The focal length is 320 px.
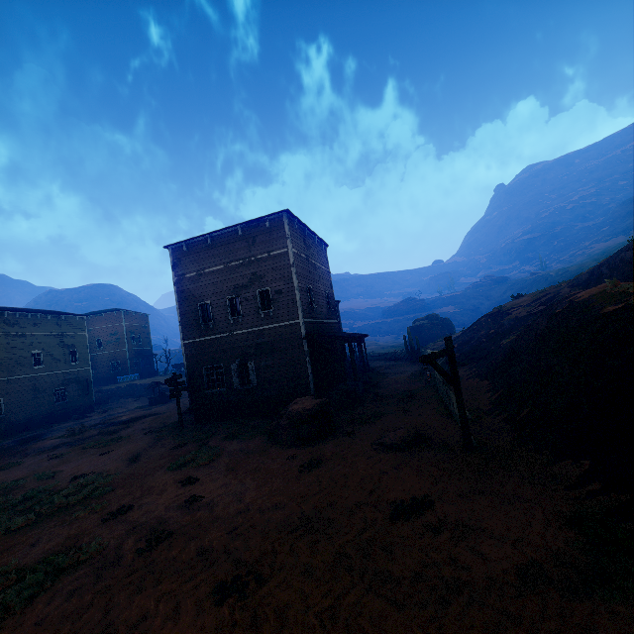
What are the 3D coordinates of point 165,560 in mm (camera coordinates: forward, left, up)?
(6191, 2951, -4750)

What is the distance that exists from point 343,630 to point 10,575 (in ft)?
24.1

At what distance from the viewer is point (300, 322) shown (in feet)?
56.3

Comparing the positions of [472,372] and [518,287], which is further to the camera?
[518,287]

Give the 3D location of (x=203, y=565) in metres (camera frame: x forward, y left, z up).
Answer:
(5.86, 2.10, -4.58)

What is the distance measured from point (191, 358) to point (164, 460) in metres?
7.39

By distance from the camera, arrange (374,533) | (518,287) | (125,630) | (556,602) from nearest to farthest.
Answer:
(556,602), (125,630), (374,533), (518,287)

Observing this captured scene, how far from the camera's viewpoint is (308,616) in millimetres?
4398

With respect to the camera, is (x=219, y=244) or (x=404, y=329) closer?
(x=219, y=244)

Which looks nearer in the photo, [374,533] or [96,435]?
[374,533]

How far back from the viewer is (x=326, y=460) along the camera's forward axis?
9.97 meters

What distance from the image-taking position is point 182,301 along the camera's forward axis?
19.6m

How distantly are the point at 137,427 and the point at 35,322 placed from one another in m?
19.9

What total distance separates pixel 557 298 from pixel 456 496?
22.6 meters

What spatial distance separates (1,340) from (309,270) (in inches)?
1149

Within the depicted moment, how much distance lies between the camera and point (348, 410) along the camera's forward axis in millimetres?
15930

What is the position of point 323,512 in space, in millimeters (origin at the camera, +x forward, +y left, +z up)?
(6949, -141, -4289)

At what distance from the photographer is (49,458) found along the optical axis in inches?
668

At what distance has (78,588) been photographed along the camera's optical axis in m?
5.85

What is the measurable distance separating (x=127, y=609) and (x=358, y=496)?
465 centimetres

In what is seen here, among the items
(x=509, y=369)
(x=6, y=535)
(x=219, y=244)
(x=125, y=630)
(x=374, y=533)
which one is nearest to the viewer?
(x=125, y=630)

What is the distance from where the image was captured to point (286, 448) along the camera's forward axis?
11711mm

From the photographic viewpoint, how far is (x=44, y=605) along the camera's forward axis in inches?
219
